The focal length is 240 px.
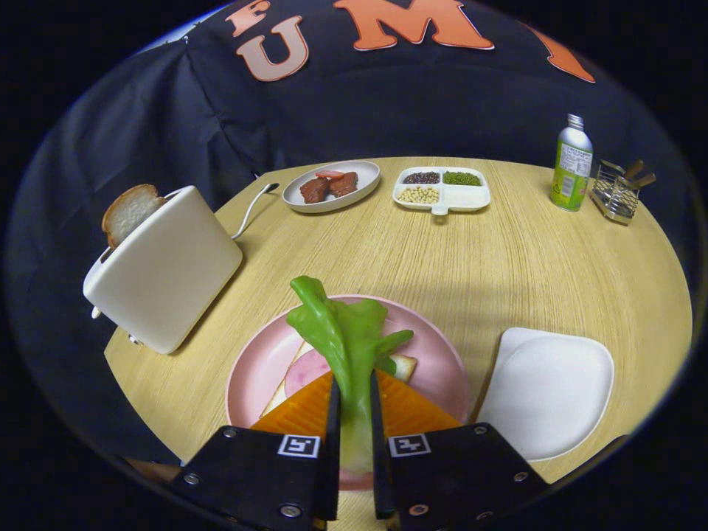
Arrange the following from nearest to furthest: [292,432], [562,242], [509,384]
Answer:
[292,432] < [509,384] < [562,242]

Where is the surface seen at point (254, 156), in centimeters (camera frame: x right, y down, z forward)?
(-42.4, -53.5, 87.2)

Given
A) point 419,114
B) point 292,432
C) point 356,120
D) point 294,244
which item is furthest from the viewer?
point 356,120

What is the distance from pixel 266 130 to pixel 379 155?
501 millimetres

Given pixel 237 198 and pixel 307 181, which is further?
pixel 237 198

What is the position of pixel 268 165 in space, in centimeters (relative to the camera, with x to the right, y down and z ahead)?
(-36.5, -49.6, 91.6)

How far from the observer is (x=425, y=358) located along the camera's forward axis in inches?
6.90

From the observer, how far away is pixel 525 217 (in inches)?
11.23

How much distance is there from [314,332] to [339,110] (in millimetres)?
751

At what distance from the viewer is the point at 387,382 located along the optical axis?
12.0 centimetres

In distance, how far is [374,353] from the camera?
0.477 ft

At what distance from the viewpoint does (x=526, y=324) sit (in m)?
0.179

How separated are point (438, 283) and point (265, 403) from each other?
0.219 metres

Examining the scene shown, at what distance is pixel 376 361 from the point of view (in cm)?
14.4

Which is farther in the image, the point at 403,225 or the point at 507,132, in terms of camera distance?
the point at 507,132

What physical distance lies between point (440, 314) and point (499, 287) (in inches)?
2.91

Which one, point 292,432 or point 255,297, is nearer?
point 292,432

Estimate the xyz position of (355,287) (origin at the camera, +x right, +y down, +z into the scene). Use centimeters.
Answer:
(0.1, 2.9, 27.1)

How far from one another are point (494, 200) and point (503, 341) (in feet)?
0.912

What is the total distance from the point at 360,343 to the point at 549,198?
1.360 ft

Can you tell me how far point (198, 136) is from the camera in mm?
703

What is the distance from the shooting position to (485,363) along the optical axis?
166 millimetres

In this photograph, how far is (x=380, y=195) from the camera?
16.29 inches
